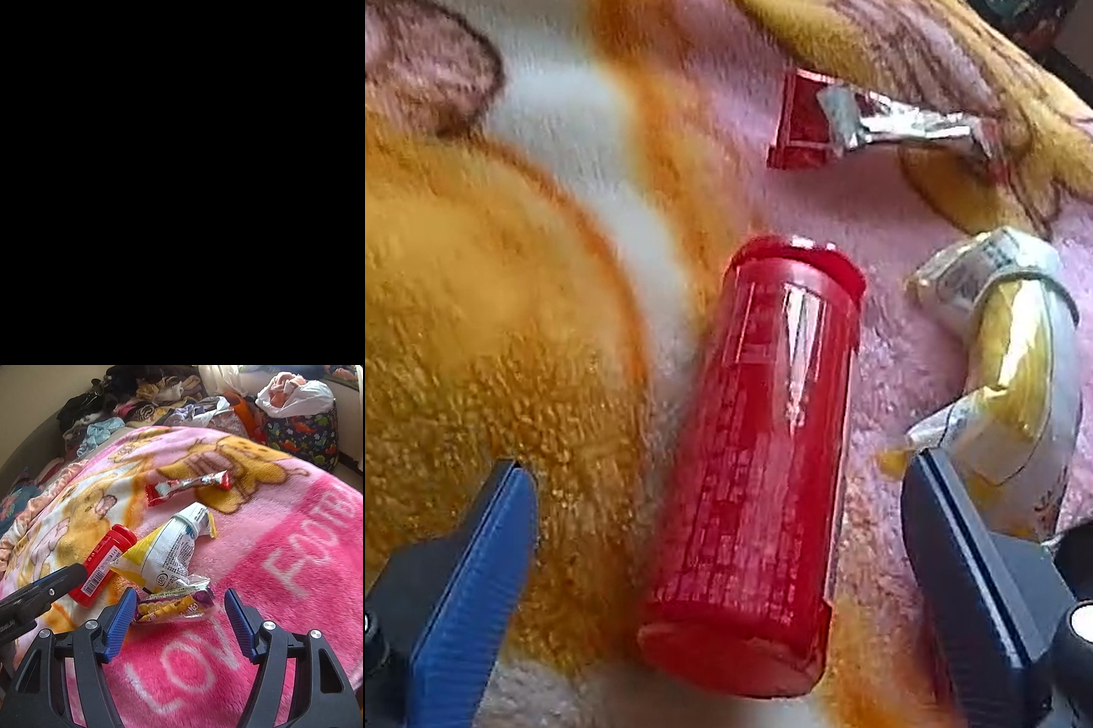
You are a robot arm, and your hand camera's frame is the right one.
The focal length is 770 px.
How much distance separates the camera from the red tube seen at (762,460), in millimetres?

128 millimetres

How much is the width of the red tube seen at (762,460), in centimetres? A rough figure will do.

3 centimetres

